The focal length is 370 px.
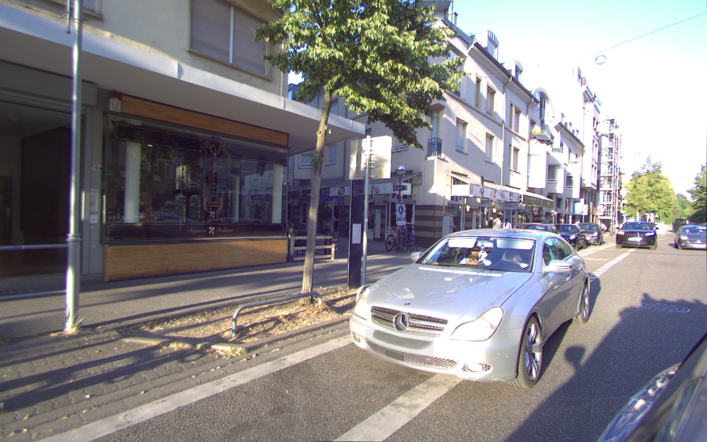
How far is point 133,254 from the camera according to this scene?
24.7 ft

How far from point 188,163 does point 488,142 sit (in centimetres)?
1718

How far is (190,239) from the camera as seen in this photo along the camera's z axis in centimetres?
842

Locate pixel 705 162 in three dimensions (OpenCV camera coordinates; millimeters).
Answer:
(58624, -8631, 60079)

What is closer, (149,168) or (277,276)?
(277,276)

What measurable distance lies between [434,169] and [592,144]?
38.1 m

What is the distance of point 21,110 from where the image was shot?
7372 mm

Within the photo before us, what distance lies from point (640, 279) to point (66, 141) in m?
14.6

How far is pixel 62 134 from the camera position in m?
8.76

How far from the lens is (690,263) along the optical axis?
13.1m

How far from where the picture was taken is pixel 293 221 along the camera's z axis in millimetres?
30725

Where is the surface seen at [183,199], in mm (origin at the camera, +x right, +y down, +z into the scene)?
(-7779, -787, 17213)

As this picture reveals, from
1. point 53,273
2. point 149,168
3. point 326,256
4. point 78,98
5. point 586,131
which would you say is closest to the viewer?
point 78,98

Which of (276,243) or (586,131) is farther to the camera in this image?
(586,131)

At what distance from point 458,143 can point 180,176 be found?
14.2 meters

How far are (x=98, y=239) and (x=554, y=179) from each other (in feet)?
117

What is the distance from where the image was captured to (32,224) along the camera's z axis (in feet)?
34.8

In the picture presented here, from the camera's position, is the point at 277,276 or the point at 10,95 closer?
the point at 10,95

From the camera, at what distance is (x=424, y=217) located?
58.6 ft

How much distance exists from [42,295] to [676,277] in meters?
14.0

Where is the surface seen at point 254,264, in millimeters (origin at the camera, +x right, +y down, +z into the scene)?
(-2504, 1225, 9717)

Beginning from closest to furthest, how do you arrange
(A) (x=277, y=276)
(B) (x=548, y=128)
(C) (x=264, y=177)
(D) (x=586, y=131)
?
(A) (x=277, y=276) → (B) (x=548, y=128) → (C) (x=264, y=177) → (D) (x=586, y=131)

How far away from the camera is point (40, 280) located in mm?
6488
